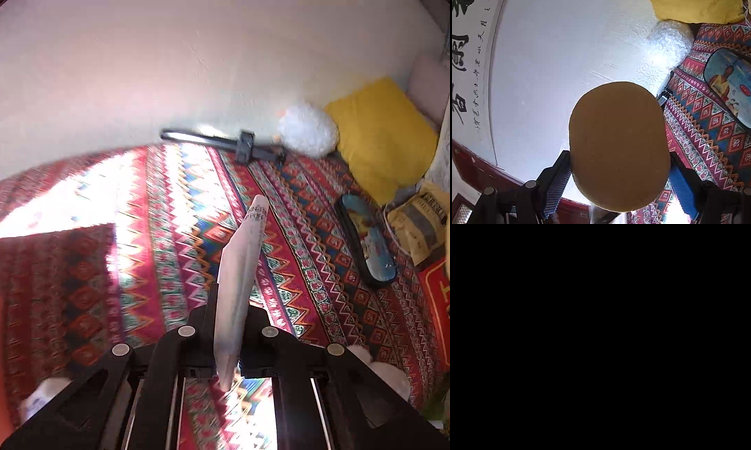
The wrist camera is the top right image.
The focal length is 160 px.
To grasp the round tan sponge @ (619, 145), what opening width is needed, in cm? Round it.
7 centimetres
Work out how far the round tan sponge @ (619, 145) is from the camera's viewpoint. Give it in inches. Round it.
4 inches
